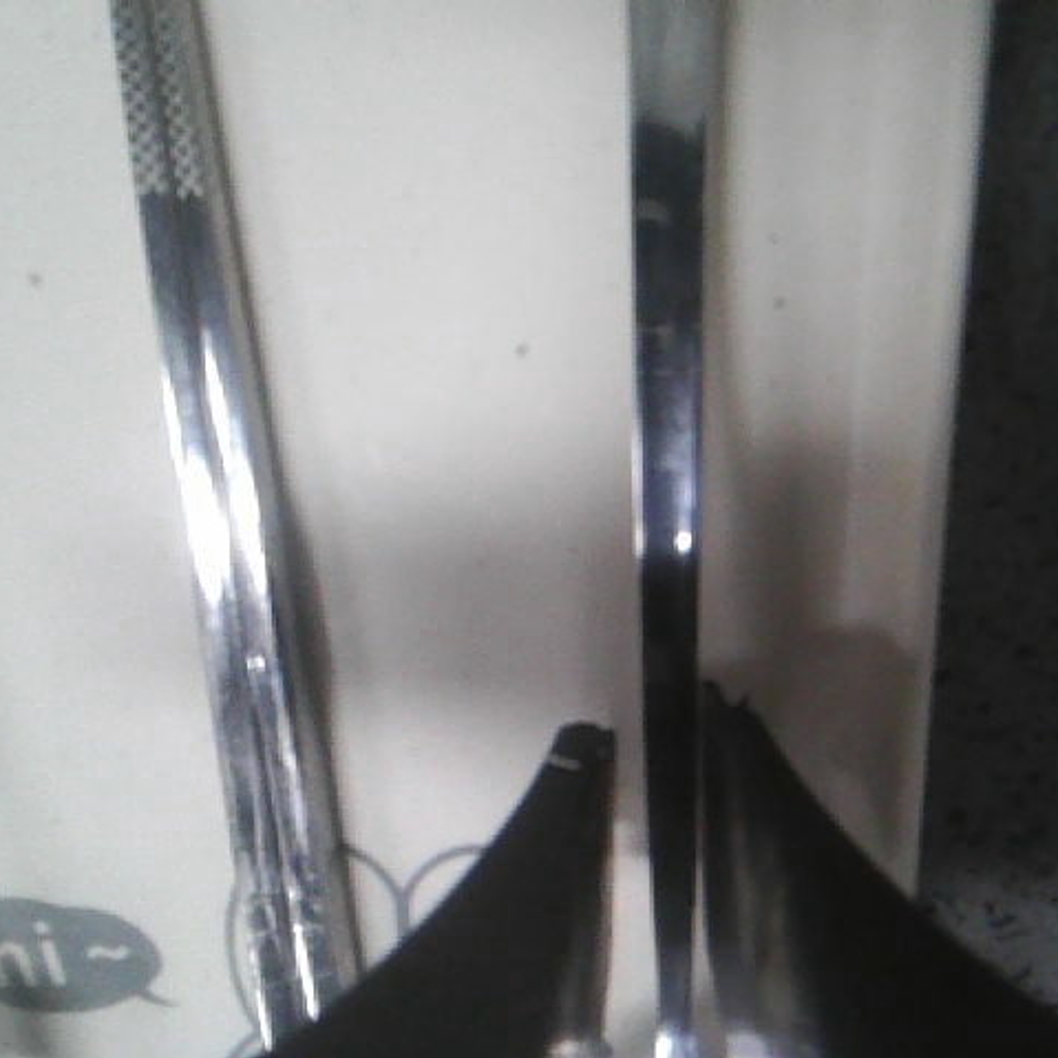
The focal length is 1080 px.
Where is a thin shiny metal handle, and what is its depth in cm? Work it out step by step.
Pixel: (292, 917)
Edges: (187, 523), (277, 509)
Span in the image = √((277 − 187)² + (523 − 509)²) = 91 px
Real span ≈ 1.1 cm
Distance from the camera = focal length × real span / span in the image = 1080 × 1.1 / 91 = 13.1 cm
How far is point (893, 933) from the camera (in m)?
0.073
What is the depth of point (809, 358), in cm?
11.8
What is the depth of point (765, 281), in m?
0.116
